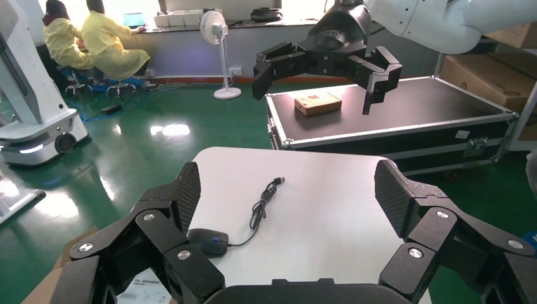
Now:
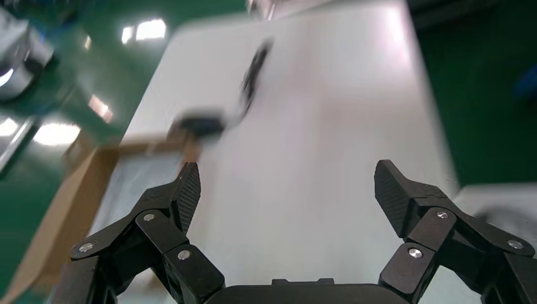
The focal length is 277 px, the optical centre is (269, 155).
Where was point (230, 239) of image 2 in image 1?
out of view
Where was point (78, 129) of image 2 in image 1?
[79, 208]
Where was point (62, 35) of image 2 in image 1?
[98, 122]
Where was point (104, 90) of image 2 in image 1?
[119, 175]
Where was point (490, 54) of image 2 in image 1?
[483, 209]
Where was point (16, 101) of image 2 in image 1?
[32, 169]
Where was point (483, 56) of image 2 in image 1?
[477, 210]
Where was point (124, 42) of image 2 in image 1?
[151, 138]
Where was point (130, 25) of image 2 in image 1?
[160, 125]
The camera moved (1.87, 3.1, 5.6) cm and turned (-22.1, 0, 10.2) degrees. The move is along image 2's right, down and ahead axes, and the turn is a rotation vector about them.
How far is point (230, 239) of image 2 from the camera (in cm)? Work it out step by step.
In image 1: out of view, so can't triangulate
Estimated depth ≈ 39.9 cm
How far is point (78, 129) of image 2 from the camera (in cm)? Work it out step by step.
In image 1: (79, 208)
Lens distortion: small
Without the rotation = (79, 208) rotated by (22.1, 0, -10.2) degrees = (86, 133)
Disparity in x = 86 − 78 = 8 px, too small to triangulate
Estimated depth ≈ 183.1 cm
